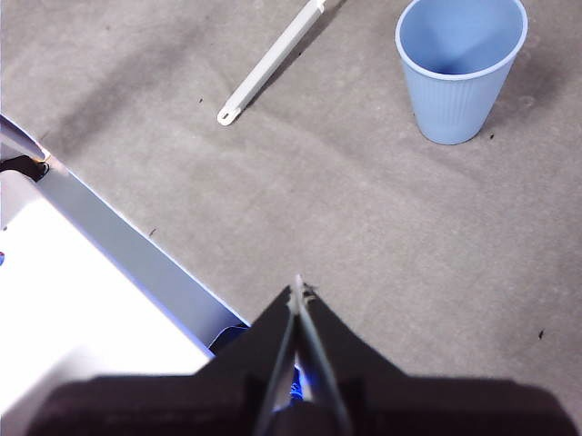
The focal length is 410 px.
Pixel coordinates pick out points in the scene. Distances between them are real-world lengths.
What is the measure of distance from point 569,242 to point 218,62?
0.389 meters

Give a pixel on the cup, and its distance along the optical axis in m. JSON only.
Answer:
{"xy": [461, 66], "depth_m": 0.334}

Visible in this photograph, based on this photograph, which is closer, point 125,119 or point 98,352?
point 98,352

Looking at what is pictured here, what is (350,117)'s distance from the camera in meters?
0.399

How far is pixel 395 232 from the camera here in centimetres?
34.8

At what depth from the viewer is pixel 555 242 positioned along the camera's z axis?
0.313 metres

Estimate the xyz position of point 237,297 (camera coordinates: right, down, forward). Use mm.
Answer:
(-54, 72, 366)

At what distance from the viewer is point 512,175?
0.339 m

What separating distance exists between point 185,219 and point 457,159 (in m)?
0.262

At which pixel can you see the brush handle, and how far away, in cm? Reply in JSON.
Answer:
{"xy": [271, 62], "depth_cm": 44.3}

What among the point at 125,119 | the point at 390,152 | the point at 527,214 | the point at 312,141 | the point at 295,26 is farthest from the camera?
the point at 125,119

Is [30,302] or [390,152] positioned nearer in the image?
[390,152]

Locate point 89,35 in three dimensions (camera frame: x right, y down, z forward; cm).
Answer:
(-27.9, -24.2, 55.0)

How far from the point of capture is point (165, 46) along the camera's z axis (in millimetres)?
503

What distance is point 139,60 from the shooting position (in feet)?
1.661

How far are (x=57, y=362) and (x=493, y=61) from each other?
454 mm

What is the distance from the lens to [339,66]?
16.70 inches

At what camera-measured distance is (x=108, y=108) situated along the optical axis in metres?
0.492

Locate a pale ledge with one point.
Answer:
(119, 246)

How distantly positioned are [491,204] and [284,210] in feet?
0.582
